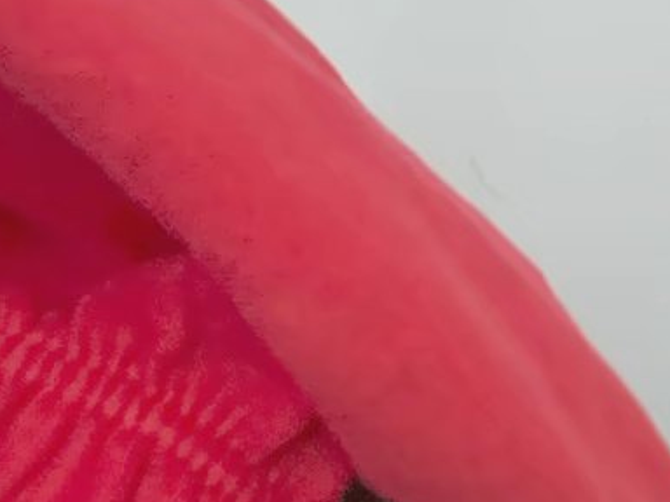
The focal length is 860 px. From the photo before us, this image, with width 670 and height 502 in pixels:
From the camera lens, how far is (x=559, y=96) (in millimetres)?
495

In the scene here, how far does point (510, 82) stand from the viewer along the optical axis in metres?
0.506

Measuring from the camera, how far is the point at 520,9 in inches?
18.97

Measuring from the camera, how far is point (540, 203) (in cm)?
53.6

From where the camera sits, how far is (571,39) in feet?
1.557

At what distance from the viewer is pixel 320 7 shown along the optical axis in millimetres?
551

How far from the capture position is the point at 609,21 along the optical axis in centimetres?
46.0
